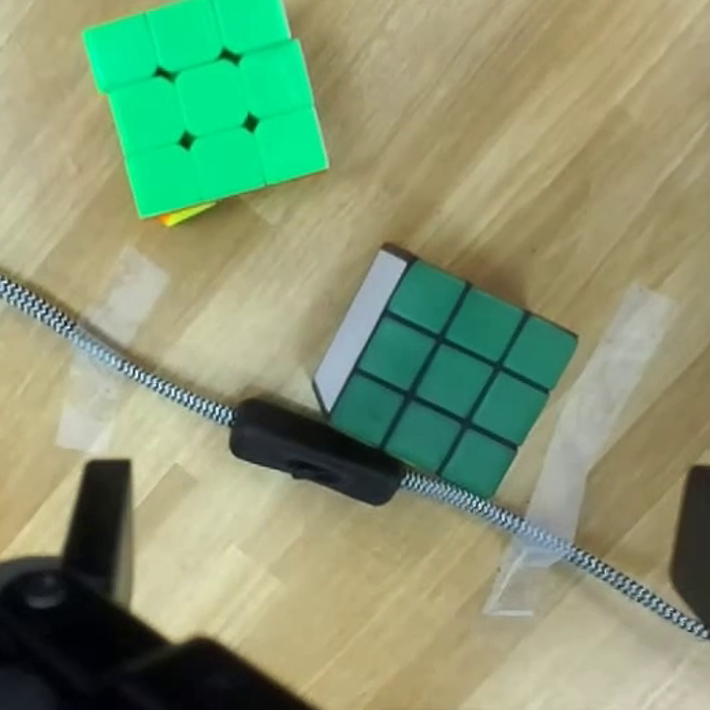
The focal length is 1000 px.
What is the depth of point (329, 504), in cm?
35.6
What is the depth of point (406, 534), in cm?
35.9
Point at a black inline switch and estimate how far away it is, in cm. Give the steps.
Location: (283, 442)
Edges: (235, 423), (400, 481)
Span in the image = sqrt((400 - 235)^2 + (481 - 423)^2) = 175 px
Physical span: about 5.9 cm
Distance = focal length * physical span / span in the image = 1000 * 5.9 / 175 = 33.7 cm
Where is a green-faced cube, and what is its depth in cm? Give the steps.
Location: (435, 380)
Edges: (397, 457), (480, 291)
Span in the image = sqrt((480 - 397)^2 + (457 - 291)^2) = 186 px
Physical span: about 5.4 cm
Distance = focal length * physical span / span in the image = 1000 * 5.4 / 186 = 29.0 cm
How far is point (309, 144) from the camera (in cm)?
27.8
